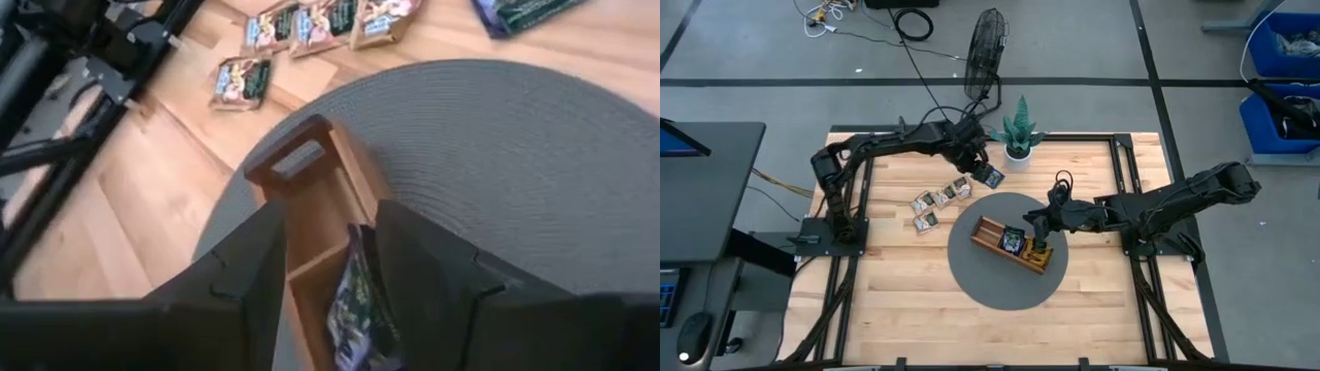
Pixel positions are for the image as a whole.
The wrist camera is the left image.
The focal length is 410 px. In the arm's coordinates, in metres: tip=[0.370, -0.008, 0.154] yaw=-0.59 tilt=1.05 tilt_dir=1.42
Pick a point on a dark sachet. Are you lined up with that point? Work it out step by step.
Dark sachet: pixel (355, 303)
Spot straight below the gripper: (493, 305)
Gap right in the picture ~ -0.052 m
Gap up in the picture ~ -0.001 m
Picture right, in the arm's axes = (cos(yaw), sin(yaw)) = (cos(-0.59), sin(-0.59)) = (0.831, -0.556)
Picture up, in the arm's axes = (-sin(yaw), cos(yaw)) = (0.556, 0.831)
Move = gap right * picture right + gap up * picture up = -0.052 * (0.831, -0.556) + (-0.001) * (0.556, 0.831) = (-0.044, 0.028) m
New position = tip + move = (0.370, -0.008) + (-0.044, 0.028) = (0.326, 0.020) m
Distance to move = sqrt((-0.044)**2 + 0.028**2) = 0.052 m
Lined up (within 0.02 m)? 0.052 >= 0.02, so no
